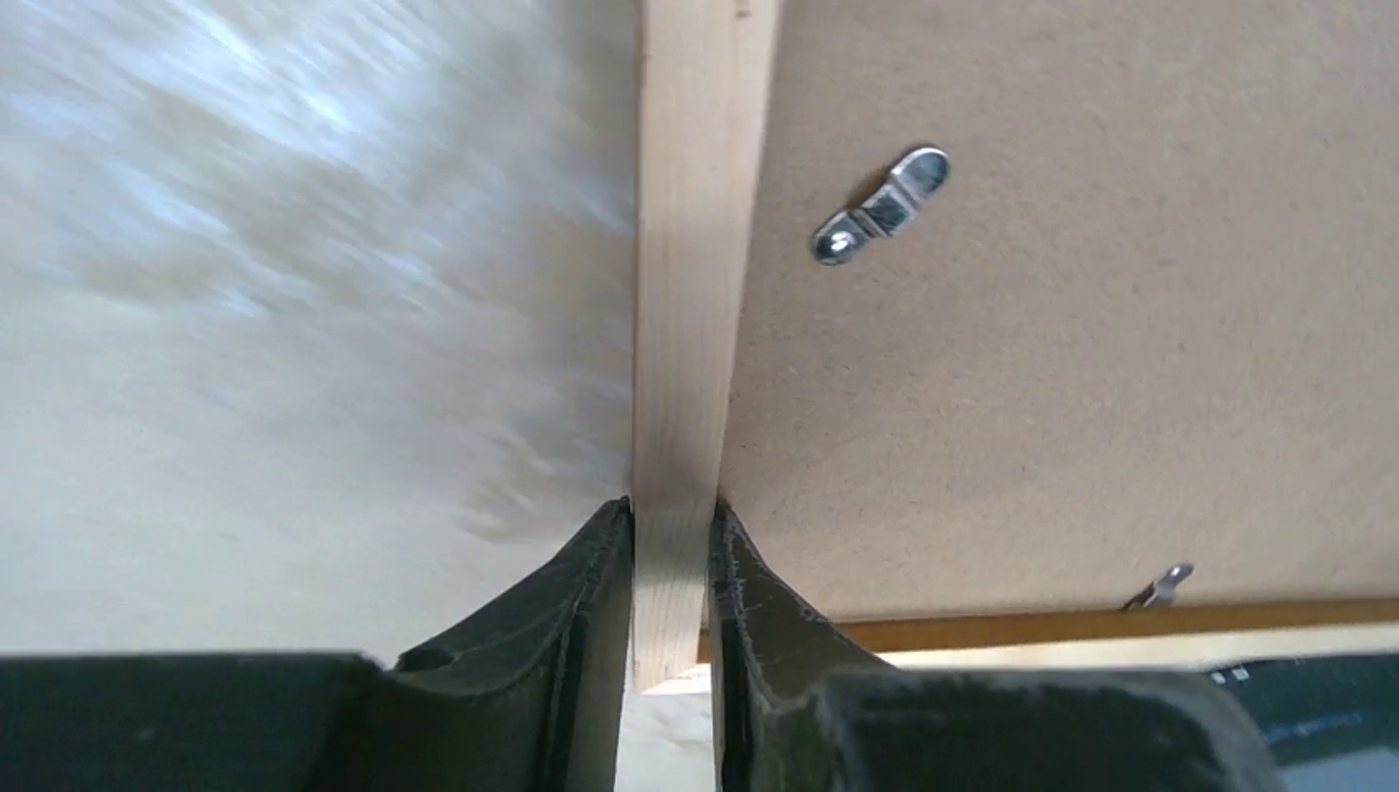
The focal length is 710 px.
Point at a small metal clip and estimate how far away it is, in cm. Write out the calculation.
Location: (886, 210)
Edges: (821, 262), (946, 156)
Apparent span = sqrt((946 - 821)^2 + (262 - 156)^2) = 164 px
True span ≈ 2.4 cm
Distance from the camera = focal length * true span / apparent span = 710 * 2.4 / 164 = 10.4 cm
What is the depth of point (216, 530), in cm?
15.0
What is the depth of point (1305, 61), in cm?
9.8
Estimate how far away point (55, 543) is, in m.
0.148
